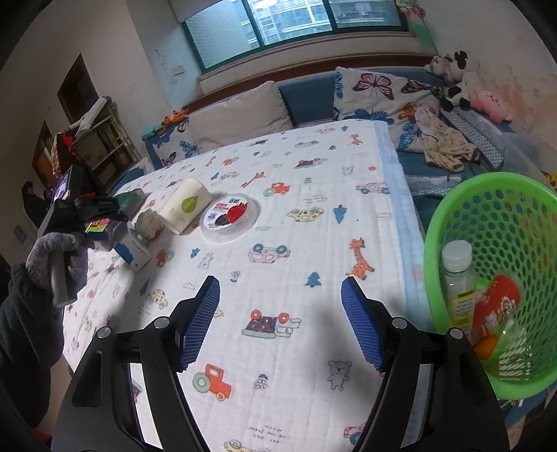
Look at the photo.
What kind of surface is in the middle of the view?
A white table covering with a colorful toy print
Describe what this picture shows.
Two black gripper fingers reach over a table with a toy-patterned white cover, with several items at its far left end, a green basket holding a bottle on the right, and another gripper at the left edge.
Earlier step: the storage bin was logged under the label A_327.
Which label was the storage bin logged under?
The storage bin was logged under the label A_327.
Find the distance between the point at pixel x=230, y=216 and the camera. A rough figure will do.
Its depth is about 31 centimetres.
